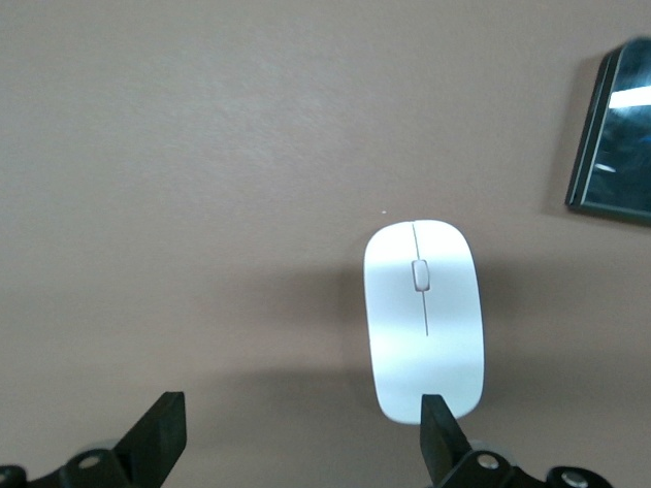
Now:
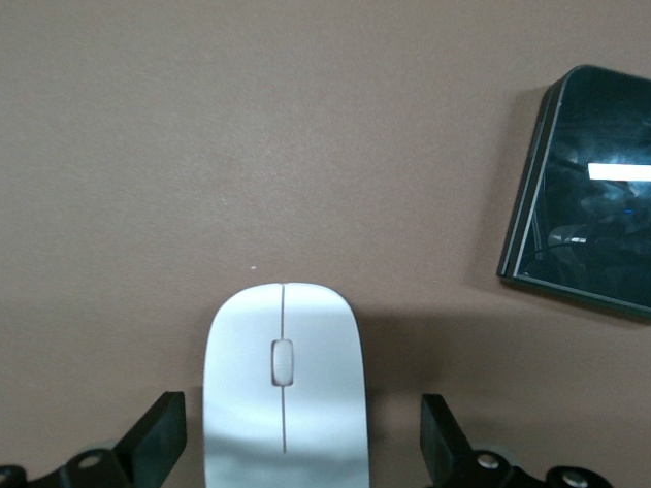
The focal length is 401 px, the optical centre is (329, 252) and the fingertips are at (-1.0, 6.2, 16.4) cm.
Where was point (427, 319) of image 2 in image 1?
[512, 244]
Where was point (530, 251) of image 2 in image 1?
[594, 183]
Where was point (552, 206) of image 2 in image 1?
[610, 149]
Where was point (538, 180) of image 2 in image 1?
[599, 130]
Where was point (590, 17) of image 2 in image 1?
out of view
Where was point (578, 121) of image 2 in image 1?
[632, 81]
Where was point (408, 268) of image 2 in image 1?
[497, 204]
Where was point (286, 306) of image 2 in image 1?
[417, 238]
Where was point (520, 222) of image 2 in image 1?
[584, 162]
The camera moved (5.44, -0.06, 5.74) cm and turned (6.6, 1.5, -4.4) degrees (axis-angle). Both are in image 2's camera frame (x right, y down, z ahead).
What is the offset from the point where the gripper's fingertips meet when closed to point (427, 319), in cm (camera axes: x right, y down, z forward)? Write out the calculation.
In image 1: (512, 244)
Lens distortion: small
With the camera's turn undone = (512, 244) rotated by (-6.6, -1.5, 4.4) degrees = (499, 304)
Disparity in x = 499 - 427 = 72 px
Pixels from centre = 499 - 329 = 170 px
Depth = (focal length * move right - pixels from centre * move ahead) / disparity = (401 * 5.44 - 170 * 5.74) / 72 = (2181.44 - 975.8) / 72 = 1205.64 / 72 = 16.7 cm
Right of the camera = (x - centre x) * depth / focal length = (427 - 329) * 16.7 / 401 = 4.1 cm
Down from the camera = (y - centre y) * depth / focal length = (319 - 252) * 16.7 / 401 = 2.8 cm
Offset = (right, down, depth) - fingertips = (4.1, 2.8, 16.7) - (-1.0, 6.2, 16.4) = (5.1, -3.4, 0.3) cm
Between the fingers? no
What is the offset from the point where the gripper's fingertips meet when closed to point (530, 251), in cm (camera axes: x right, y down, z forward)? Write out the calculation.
In image 1: (594, 183)
Lens distortion: small
With the camera's turn undone = (594, 183) rotated by (-6.6, -1.5, 4.4) degrees = (579, 250)
Disparity in x = 579 - 530 = 49 px
Pixels from centre = 579 - 329 = 250 px
Depth = (focal length * move right - pixels from centre * move ahead) / disparity = (401 * 5.44 - 250 * 5.74) / 49 = (2181.44 - 1435) / 49 = 746.44 / 49 = 15.2 cm
Right of the camera = (x - centre x) * depth / focal length = (530 - 329) * 15.2 / 401 = 7.6 cm
Down from the camera = (y - centre y) * depth / focal length = (251 - 252) * 15.2 / 401 = 0.0 cm
Offset = (right, down, depth) - fingertips = (7.6, 0.0, 15.2) - (-1.0, 6.2, 16.4) = (8.6, -6.2, -1.2) cm
Between the fingers? no
